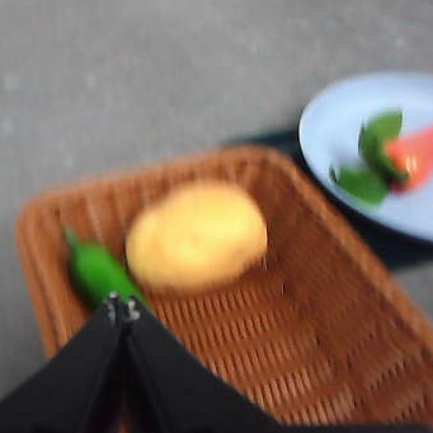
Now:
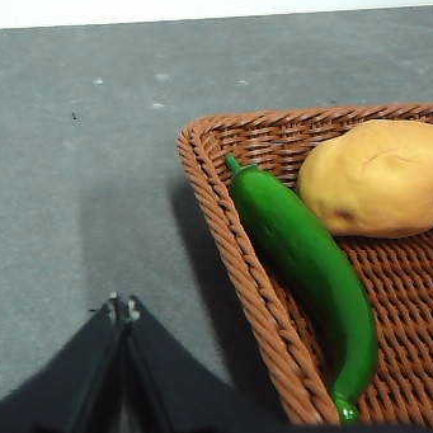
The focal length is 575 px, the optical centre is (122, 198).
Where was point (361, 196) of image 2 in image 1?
[173, 267]
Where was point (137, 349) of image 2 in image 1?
on the gripper
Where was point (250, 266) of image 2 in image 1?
hidden
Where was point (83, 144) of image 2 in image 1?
out of view
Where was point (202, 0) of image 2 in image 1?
out of view
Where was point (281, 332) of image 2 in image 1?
out of view
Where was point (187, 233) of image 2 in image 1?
hidden
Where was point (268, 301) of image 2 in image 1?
hidden
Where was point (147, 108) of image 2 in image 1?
out of view
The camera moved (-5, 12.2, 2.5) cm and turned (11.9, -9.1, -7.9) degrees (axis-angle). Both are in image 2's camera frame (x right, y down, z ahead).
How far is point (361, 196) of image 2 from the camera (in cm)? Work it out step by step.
In image 1: (173, 267)
Lens distortion: small
Corrected for the turn = (173, 267) rotated by (-11.9, 9.1, 7.9) degrees = (253, 410)
Disparity in y = 410 - 196 = 214 px
Pixels from centre = 410 - 198 = 212 px
Depth = (focal length × move down - pixels from centre × move ahead) / disparity = (575 × 12.2 - 212 × 2.5) / 214 = (7015 - 530) / 214 = 6485 / 214 = 30.3 cm
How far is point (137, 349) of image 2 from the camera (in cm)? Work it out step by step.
In image 1: it moves with the camera, so can't triangulate
Depth by eye ≈ 10.2 cm
